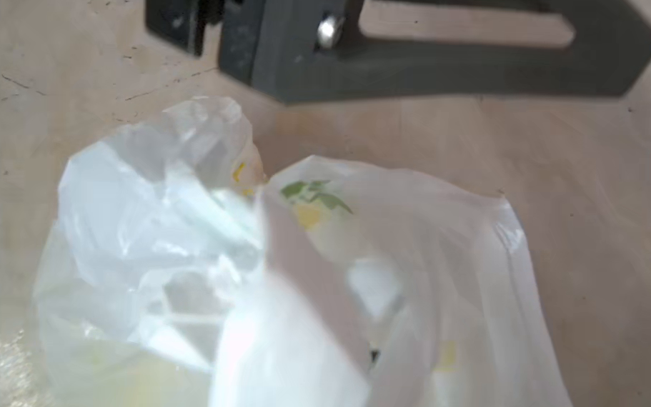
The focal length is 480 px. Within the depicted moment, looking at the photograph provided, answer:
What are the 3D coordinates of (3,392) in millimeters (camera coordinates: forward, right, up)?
(322, -194, -103)

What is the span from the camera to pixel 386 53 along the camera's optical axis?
0.104 metres

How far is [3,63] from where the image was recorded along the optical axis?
0.379 meters

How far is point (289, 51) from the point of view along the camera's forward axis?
0.335 ft

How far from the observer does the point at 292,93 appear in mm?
109

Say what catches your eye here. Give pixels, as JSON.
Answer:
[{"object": "loose handle", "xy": [164, 176]}]

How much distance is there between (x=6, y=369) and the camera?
325 mm

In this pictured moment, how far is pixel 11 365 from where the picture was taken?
0.326 meters

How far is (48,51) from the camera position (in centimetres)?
38.4

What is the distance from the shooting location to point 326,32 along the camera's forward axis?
9.9 cm

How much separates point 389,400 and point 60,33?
41.3 centimetres

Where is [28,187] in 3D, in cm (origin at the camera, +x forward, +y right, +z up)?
(35.5, -21.0, 1.3)
